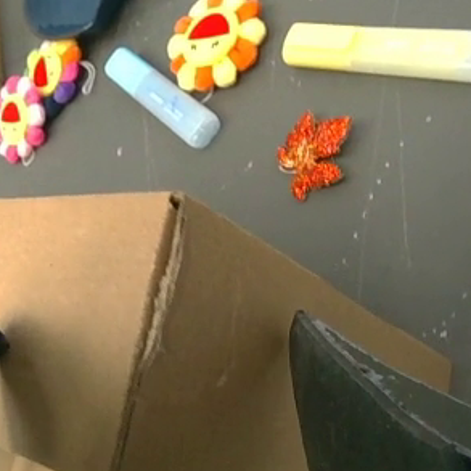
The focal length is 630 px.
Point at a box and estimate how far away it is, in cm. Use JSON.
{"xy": [143, 311], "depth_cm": 12.3}
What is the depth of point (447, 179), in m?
0.276
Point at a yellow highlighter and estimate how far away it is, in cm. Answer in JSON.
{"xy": [433, 53], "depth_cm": 28.6}
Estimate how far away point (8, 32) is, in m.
0.604
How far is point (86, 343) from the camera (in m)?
0.131
